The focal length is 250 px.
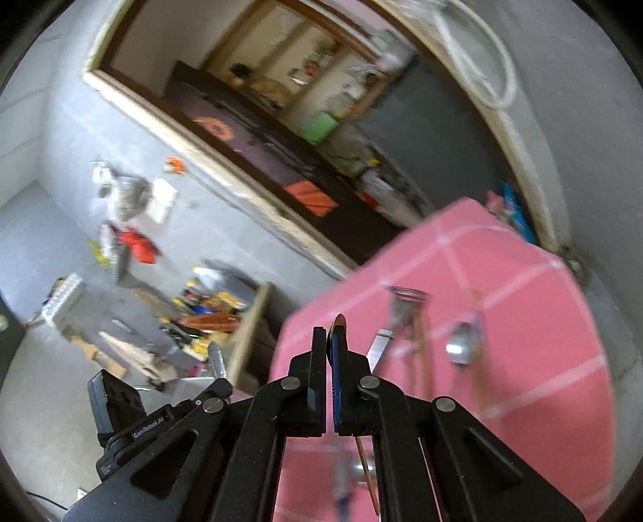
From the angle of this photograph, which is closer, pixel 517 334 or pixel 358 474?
pixel 517 334

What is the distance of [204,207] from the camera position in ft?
2.38

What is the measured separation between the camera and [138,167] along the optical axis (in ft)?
2.06

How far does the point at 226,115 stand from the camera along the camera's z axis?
1205mm

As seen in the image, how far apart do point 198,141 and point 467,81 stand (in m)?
0.81

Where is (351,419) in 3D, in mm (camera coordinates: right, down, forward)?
(9, 45, 65)

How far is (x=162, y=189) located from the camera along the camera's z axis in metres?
0.68

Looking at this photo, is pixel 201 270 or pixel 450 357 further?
pixel 201 270

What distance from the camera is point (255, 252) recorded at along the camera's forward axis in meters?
0.82

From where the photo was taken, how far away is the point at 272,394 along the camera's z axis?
0.07 m

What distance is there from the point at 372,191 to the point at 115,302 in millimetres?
1587

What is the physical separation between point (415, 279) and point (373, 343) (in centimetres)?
9.3

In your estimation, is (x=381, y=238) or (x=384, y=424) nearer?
(x=384, y=424)

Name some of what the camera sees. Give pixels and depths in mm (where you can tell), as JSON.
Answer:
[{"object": "steel peeler", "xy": [402, 313], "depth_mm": 275}, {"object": "gold spoon", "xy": [338, 321]}]

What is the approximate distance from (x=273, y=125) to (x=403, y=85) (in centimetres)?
88.5

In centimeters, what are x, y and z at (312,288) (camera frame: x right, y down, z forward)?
(-3.7, 6.2, 90.0)

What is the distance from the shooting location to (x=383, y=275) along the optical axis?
340 millimetres

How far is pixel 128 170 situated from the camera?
633mm
